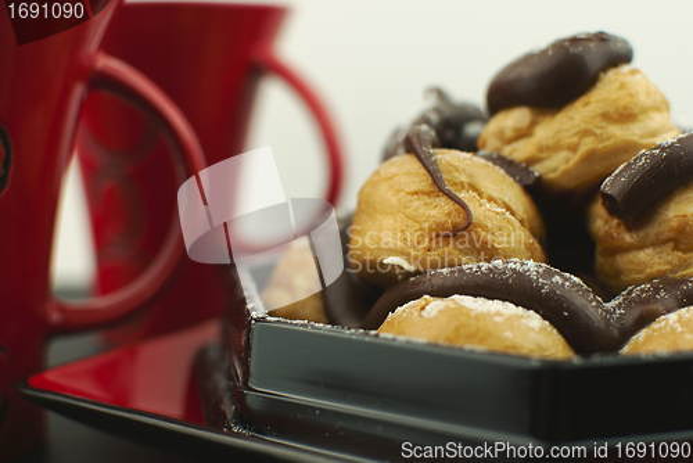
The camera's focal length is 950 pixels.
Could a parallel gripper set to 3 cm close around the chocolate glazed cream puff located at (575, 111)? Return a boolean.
false
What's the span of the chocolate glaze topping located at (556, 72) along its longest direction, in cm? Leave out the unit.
3.6
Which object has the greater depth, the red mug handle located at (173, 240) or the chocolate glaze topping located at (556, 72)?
red mug handle
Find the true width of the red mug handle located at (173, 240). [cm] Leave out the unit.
4.1
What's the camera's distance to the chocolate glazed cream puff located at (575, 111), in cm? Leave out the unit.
22.9
